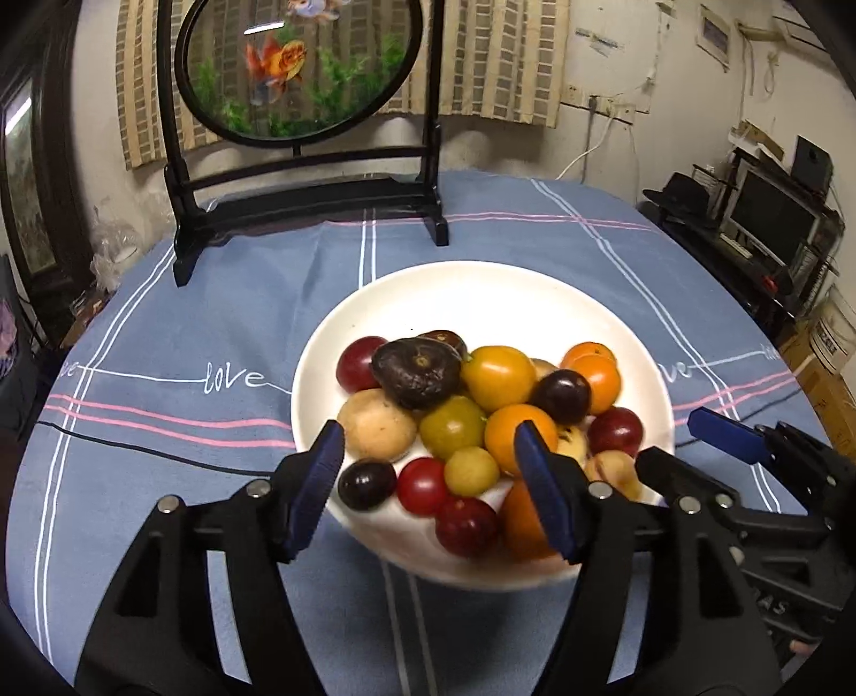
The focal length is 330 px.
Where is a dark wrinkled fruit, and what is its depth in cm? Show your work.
Location: (416, 372)
Endpoints: (384, 391), (454, 349)
Size in pixels = √((454 − 384)² + (391 − 349)²) = 82 px
Physical size ≈ 4.4 cm
Depth = focal length × physical size / size in pixels = 330 × 4.4 / 82 = 17.7 cm
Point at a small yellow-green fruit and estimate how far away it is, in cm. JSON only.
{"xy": [472, 470], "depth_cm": 14.1}
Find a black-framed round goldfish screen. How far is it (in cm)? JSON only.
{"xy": [300, 70], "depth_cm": 26.4}
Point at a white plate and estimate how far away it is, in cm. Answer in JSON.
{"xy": [482, 300], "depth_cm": 28.3}
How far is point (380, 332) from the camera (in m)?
0.256
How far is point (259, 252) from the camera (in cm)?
35.2
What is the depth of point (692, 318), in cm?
29.2
